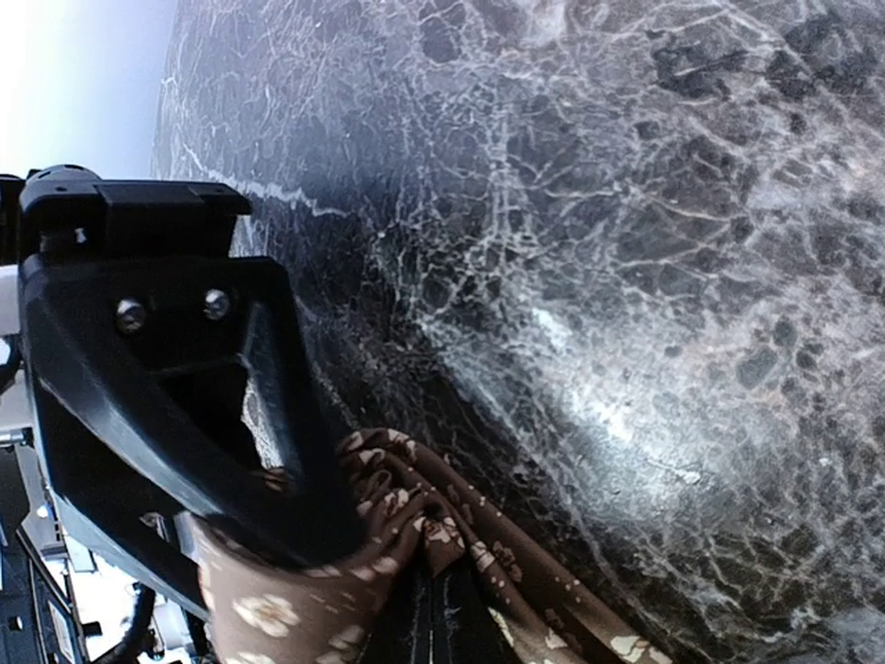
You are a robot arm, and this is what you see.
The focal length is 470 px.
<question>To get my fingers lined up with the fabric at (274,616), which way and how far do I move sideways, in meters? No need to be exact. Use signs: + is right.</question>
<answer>-0.03</answer>
